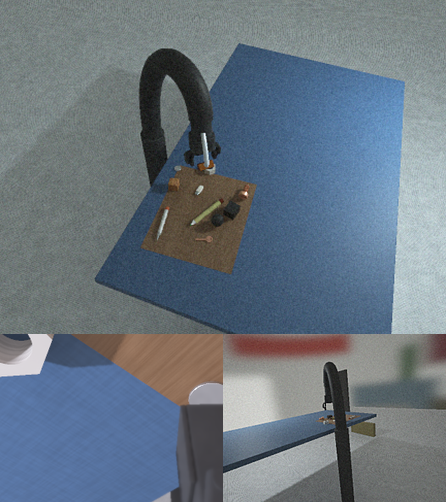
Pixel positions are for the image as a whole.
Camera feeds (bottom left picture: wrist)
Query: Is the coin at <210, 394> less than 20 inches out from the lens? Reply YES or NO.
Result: YES
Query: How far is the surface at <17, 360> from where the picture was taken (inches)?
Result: 7.9 inches
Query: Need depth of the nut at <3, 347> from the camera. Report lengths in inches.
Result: 8.1 inches
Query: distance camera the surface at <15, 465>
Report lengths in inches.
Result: 11.4 inches
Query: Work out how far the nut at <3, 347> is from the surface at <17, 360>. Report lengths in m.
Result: 0.012 metres
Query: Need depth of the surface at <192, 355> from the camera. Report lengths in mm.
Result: 213 millimetres
